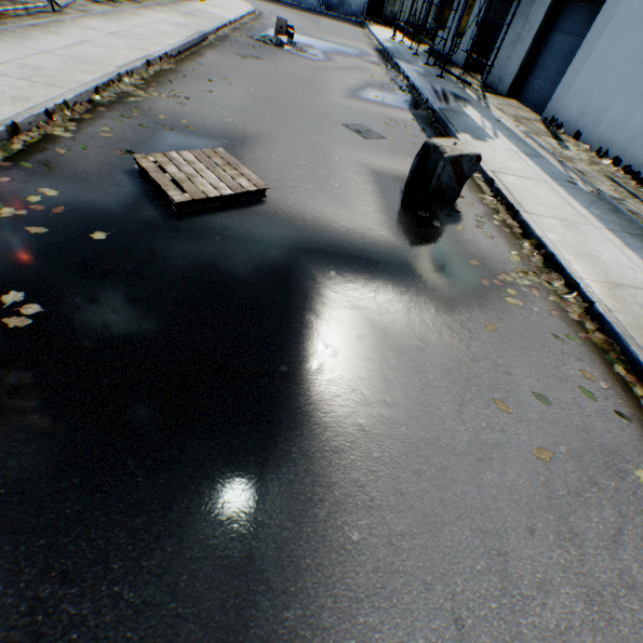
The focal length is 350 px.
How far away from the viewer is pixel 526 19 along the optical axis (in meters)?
14.3

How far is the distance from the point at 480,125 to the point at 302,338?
33.7 ft

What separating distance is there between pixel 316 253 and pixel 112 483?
2.99 meters

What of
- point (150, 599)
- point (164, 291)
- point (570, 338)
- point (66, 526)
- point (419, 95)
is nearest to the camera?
point (150, 599)

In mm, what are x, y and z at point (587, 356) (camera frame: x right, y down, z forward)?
(2959, 383, 3766)

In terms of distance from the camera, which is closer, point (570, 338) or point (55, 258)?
point (55, 258)

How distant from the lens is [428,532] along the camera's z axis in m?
2.22

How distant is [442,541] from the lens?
2192mm

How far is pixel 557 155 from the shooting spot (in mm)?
9316

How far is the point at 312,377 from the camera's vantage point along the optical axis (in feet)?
9.51

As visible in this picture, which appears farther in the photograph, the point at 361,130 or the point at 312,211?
the point at 361,130

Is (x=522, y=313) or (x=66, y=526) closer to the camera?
(x=66, y=526)

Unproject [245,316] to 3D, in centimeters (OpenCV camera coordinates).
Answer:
(-70, -5, 325)

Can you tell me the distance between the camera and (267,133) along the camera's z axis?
674 centimetres

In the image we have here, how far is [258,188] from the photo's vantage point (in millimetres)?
4737

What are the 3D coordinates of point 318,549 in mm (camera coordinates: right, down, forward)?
(-16, 1342, 2049)

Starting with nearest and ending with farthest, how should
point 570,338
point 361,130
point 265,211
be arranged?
point 570,338, point 265,211, point 361,130

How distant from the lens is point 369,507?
7.42 ft

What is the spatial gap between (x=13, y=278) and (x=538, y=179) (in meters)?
8.97

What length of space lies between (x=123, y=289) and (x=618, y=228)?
8.00 meters

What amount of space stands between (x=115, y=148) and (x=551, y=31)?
55.4ft

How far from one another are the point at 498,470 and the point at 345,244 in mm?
2995

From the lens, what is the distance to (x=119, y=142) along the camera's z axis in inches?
208
